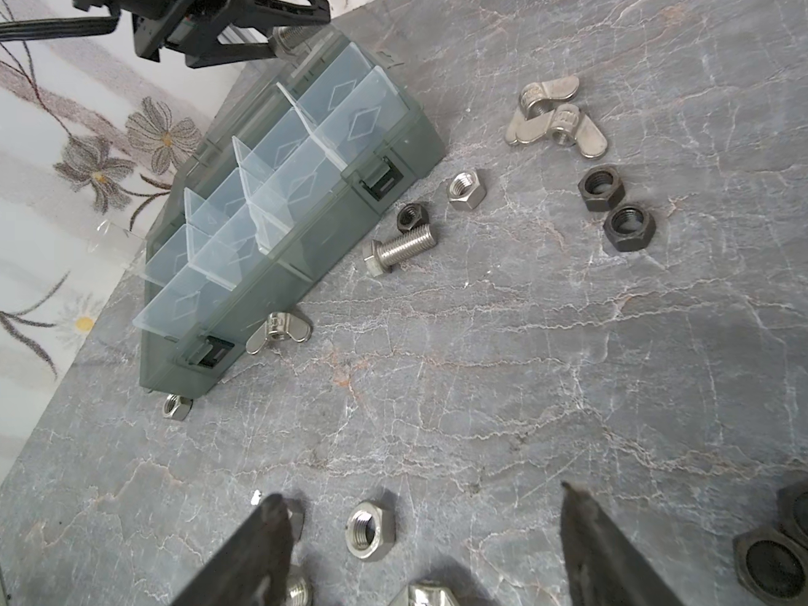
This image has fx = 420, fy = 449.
1. If the arm is centered on the small black nut seen at x=631, y=226 and needs to be centered on the silver nut seen at x=373, y=520, does it move left or right in the camera view?
left
2. Explaining to a person looking back at the camera: is the small black nut seen at x=631, y=226 on their right or left relative to the silver nut seen at x=373, y=520?
left
